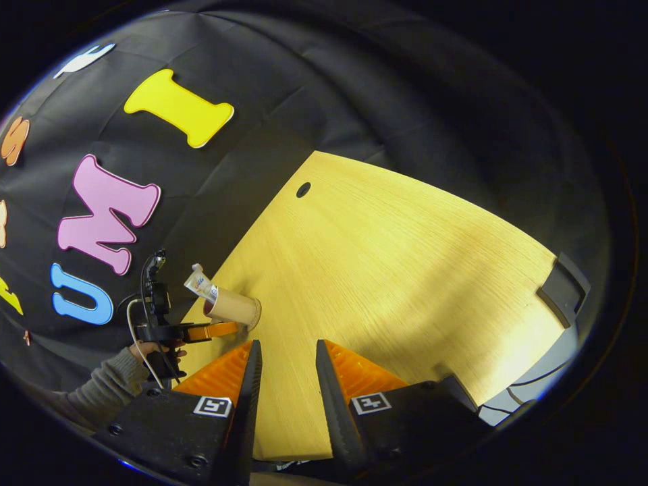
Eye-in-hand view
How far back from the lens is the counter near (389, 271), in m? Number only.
0.271
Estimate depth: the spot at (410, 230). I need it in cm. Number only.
27.6
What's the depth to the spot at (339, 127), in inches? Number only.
23.0
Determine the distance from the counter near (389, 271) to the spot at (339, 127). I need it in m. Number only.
0.543
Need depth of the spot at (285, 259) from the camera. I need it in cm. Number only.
44.8
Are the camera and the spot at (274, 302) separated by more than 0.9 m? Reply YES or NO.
NO.
